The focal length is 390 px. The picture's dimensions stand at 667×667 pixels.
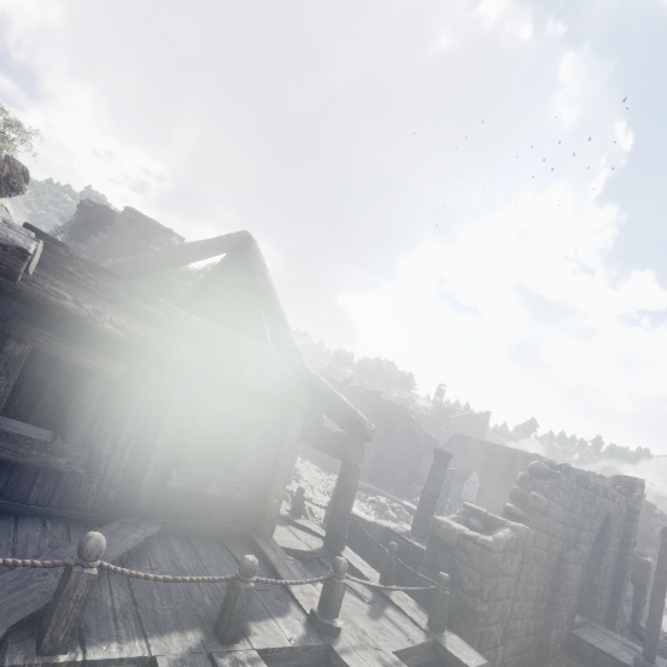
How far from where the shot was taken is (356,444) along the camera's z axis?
811 cm

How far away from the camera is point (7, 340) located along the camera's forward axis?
4363 mm

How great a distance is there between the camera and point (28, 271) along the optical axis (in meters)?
3.24

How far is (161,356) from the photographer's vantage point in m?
5.33

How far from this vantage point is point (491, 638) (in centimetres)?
727

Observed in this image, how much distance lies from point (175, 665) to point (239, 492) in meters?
2.92

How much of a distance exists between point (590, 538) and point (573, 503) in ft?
10.2

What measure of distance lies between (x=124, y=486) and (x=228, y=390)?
1879mm

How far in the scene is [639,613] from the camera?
63.2 feet

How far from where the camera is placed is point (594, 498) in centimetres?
1271

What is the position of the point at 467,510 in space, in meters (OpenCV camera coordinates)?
(3.06, 4.08, 8.79)

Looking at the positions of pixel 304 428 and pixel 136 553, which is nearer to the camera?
pixel 136 553

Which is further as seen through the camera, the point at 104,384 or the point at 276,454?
the point at 276,454

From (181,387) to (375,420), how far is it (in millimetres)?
30878

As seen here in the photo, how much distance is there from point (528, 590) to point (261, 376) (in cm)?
884

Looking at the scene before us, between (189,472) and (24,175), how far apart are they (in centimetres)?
410

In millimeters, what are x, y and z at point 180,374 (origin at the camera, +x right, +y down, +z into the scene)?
(-2231, 611, 5592)

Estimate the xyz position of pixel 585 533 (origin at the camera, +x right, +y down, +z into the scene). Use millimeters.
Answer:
(8259, 6598, 12591)

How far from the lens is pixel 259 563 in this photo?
5.64 meters

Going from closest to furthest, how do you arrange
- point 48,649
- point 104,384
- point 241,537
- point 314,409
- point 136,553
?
1. point 48,649
2. point 136,553
3. point 104,384
4. point 241,537
5. point 314,409

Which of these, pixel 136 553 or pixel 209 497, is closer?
pixel 136 553

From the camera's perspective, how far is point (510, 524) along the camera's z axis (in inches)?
325

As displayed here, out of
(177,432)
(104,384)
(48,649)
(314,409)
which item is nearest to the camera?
(48,649)
